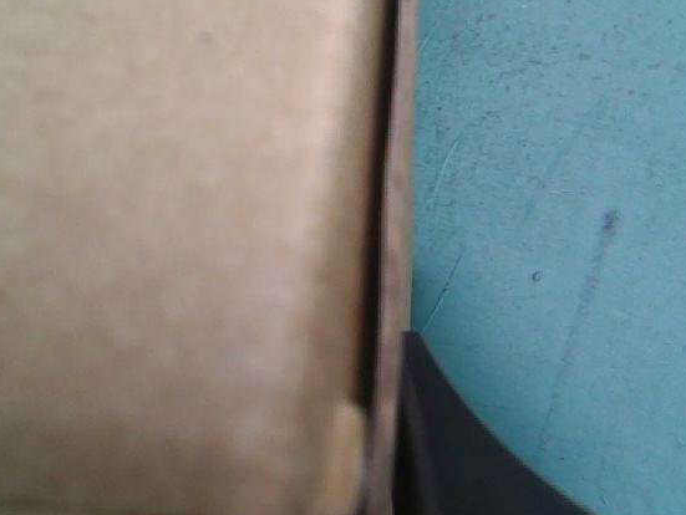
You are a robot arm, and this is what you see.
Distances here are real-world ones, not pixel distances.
The Euclidean distance from pixel (447,98) to pixel (526,509) measures 22.9 cm.
The Euclidean distance from pixel (501,139) to pixel (624,316) measures 8.8 cm.
The Euclidean distance from pixel (452,250) to pixel (539,347) measures 5.2 cm.
Measured from the camera, pixel (447,98) is 27.2 cm away.
Of pixel (436,24) and pixel (624,316), the camera is farther from pixel (436,24).
The distance from the camera to pixel (539,347) is 24.5 cm.
Looking at pixel (526,509) and pixel (501,139), what sits nearer the lens is pixel (526,509).
